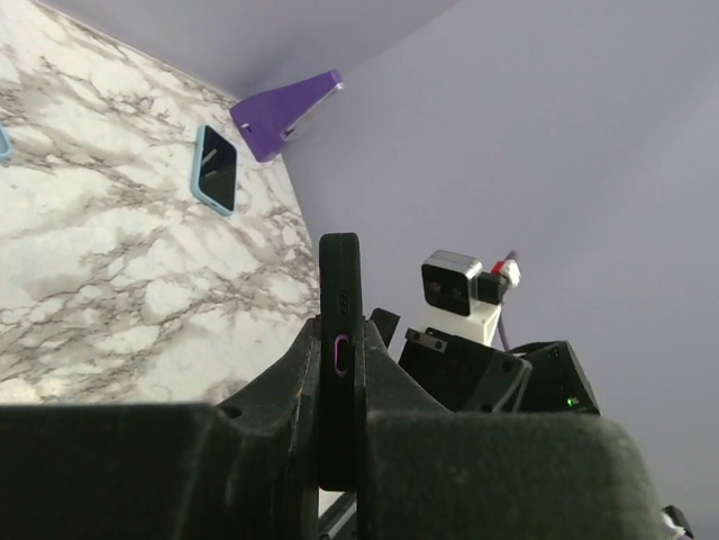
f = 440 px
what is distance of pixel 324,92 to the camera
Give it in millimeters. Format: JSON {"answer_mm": 754}
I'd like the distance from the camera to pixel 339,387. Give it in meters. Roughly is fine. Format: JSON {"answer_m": 0.09}
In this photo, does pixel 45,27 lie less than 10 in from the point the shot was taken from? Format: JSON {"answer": false}
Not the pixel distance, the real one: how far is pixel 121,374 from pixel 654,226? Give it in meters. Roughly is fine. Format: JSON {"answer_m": 0.76}
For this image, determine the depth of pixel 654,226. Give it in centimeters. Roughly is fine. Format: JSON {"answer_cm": 68}
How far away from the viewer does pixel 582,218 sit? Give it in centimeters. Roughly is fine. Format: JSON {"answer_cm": 72}
